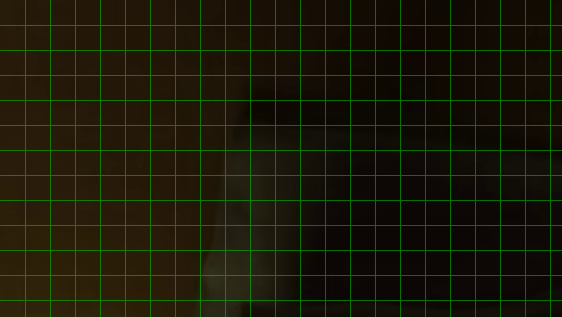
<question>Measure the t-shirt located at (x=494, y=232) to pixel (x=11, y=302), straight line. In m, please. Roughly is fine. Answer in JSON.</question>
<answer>{"result_m": 0.19}</answer>
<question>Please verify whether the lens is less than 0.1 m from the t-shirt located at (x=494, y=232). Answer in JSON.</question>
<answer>{"result": false}</answer>
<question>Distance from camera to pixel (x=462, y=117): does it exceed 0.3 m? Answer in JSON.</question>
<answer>{"result": false}</answer>
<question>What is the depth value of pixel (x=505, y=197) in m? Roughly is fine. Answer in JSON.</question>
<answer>{"result_m": 0.16}</answer>
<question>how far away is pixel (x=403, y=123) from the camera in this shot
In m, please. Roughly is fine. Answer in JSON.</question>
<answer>{"result_m": 0.18}</answer>
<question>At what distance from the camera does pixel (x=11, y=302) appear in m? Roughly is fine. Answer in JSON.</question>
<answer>{"result_m": 0.17}</answer>
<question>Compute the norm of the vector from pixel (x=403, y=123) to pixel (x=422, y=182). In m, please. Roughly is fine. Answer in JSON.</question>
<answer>{"result_m": 0.03}</answer>
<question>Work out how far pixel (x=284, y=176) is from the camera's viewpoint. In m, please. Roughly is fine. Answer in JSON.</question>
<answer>{"result_m": 0.16}</answer>
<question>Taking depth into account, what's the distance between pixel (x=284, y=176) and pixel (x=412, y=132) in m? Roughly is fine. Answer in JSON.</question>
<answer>{"result_m": 0.05}</answer>
